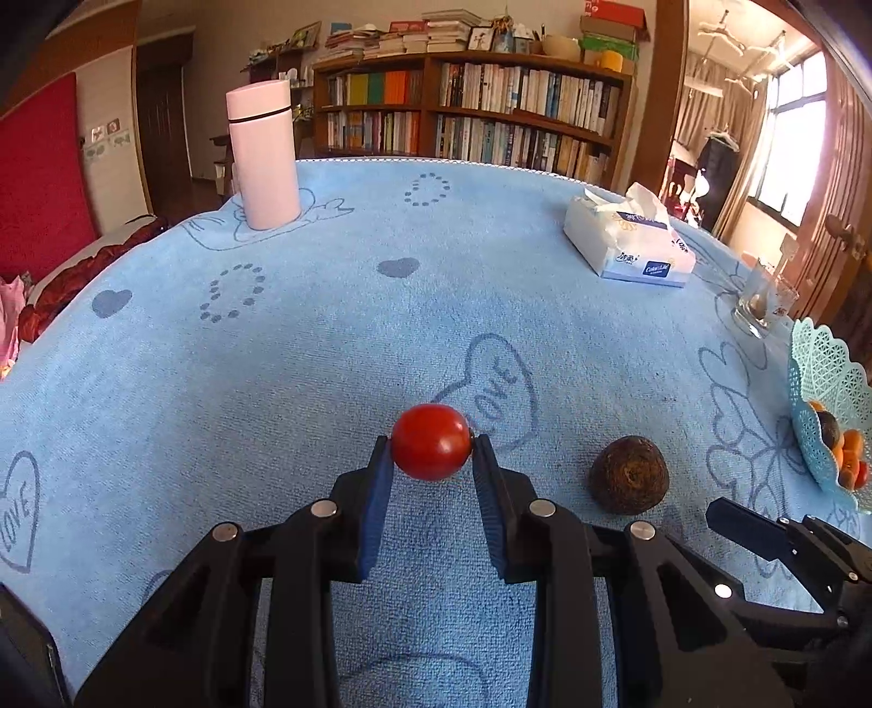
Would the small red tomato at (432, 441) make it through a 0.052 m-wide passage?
Yep.

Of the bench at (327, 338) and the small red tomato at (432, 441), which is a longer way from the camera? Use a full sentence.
Of the bench at (327, 338) and the small red tomato at (432, 441), the camera is farther from the bench.

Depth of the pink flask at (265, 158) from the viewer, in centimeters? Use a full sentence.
The pink flask at (265, 158) lies at roughly 25.1 cm from the camera.

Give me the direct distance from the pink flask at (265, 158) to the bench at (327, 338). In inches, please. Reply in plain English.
Straight-line distance, the pink flask at (265, 158) to the bench at (327, 338): 8.4 in.

